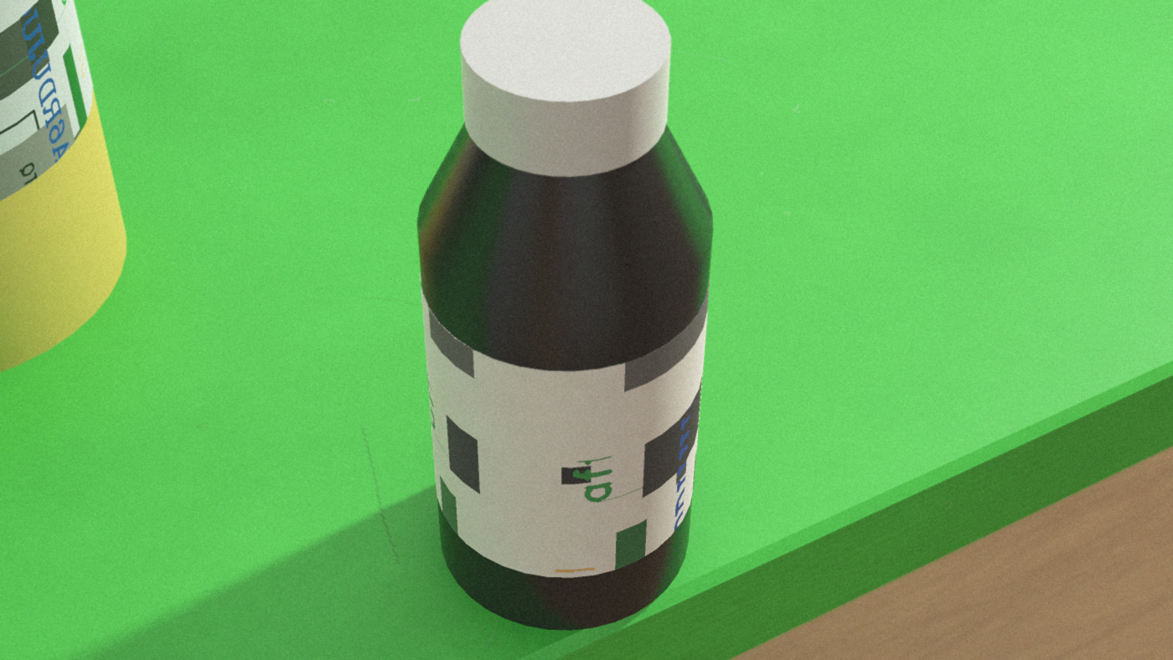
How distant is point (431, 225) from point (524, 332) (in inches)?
0.88

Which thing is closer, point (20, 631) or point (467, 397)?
point (467, 397)

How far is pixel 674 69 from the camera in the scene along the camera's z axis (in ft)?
1.407

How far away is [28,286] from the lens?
1.123 ft

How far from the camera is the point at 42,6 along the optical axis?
319 mm

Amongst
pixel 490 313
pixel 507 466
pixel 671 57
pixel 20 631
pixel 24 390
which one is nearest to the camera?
pixel 490 313

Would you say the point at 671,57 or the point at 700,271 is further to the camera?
the point at 671,57

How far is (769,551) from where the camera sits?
0.320 meters

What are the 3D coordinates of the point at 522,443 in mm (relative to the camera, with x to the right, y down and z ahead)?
(-10, 18, 273)

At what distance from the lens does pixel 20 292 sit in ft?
1.122

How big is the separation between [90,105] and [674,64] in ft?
0.486

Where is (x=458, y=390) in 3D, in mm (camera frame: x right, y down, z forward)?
(-20, 10, 274)

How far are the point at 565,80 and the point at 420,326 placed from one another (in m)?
0.130

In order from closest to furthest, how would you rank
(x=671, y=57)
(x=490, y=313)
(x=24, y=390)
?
(x=490, y=313) → (x=24, y=390) → (x=671, y=57)

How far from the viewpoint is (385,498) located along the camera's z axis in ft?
1.073

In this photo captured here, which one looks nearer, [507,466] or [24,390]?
[507,466]

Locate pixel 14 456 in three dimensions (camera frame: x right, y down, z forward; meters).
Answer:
(-0.110, 0.024, 0.334)

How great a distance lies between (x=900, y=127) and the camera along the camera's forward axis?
1.354 ft

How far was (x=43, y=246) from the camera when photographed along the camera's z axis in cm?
34.1

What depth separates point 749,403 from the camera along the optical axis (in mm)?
346

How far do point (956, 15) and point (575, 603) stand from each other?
0.219m

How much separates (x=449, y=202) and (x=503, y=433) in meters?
0.039
